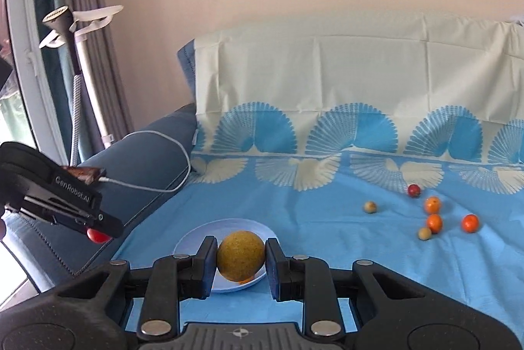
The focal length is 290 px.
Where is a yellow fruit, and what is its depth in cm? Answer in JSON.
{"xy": [241, 254], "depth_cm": 12.5}
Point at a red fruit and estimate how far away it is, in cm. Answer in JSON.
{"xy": [412, 190], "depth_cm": 55.6}
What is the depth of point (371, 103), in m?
0.702
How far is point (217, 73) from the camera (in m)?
0.818
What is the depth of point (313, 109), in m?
0.763
